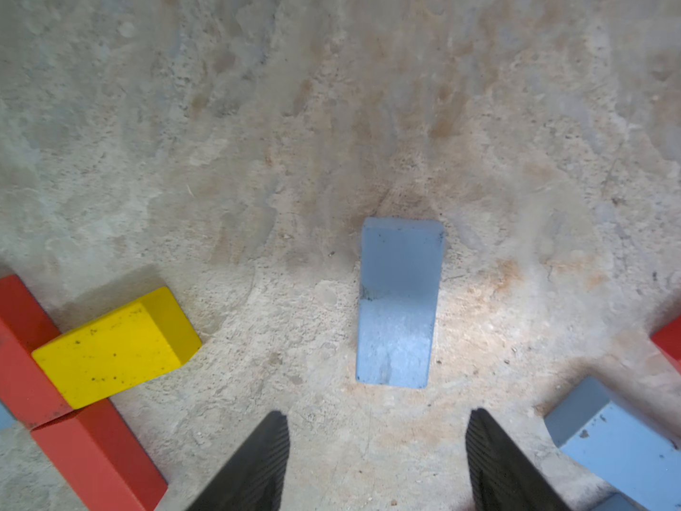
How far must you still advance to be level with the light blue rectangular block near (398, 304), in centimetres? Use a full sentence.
Along the gripper's pointing direction, the light blue rectangular block near (398, 304) lies ahead of the fingertips by 2.7 cm.
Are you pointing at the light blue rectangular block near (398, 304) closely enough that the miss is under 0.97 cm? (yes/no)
no
